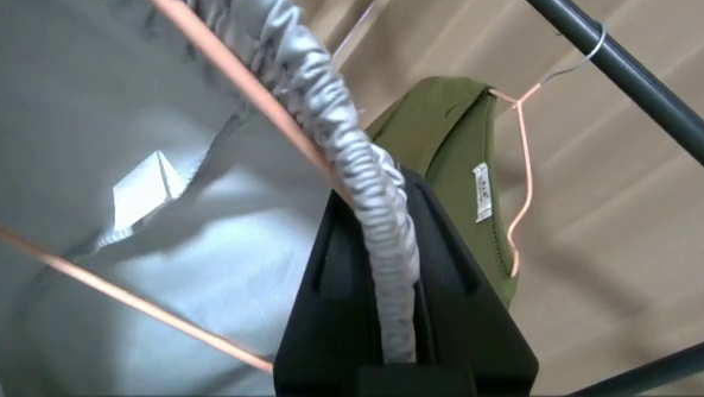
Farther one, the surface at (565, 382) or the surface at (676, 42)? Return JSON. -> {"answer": "surface at (565, 382)"}
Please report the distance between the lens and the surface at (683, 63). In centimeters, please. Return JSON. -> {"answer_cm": 46.6}
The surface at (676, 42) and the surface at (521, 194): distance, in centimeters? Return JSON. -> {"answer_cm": 27.6}
